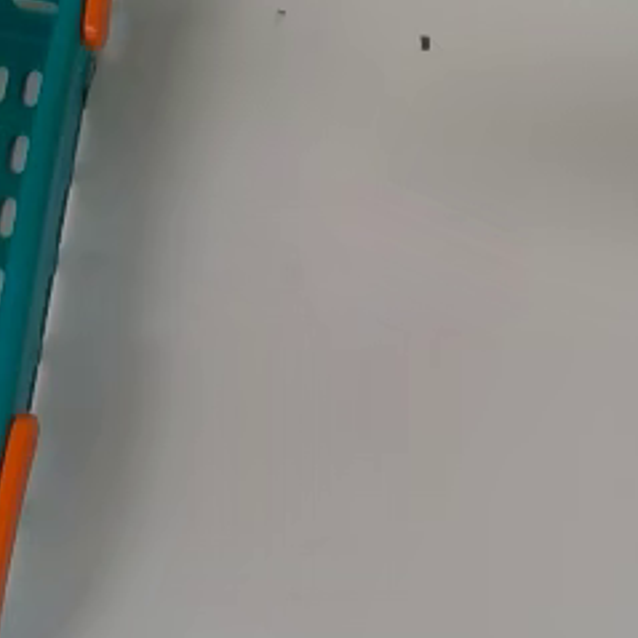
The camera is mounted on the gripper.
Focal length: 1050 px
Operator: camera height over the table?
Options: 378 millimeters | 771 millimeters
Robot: 378 millimeters
